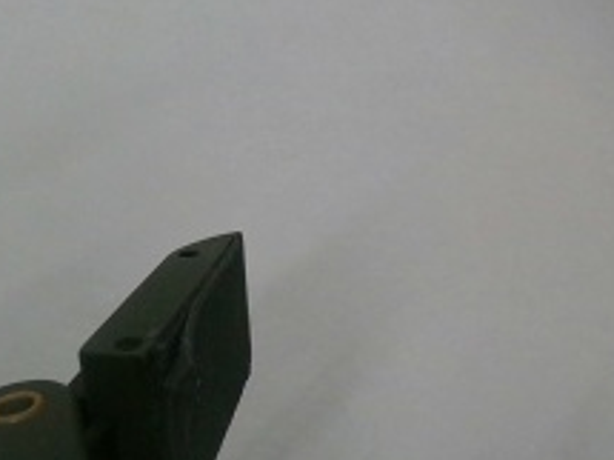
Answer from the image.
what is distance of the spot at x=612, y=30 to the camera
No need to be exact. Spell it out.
Twenty-eight centimetres
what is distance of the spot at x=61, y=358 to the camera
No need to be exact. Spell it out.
Sixteen centimetres
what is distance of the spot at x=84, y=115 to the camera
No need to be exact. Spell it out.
Nineteen centimetres
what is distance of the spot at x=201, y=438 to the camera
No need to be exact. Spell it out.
Eight centimetres
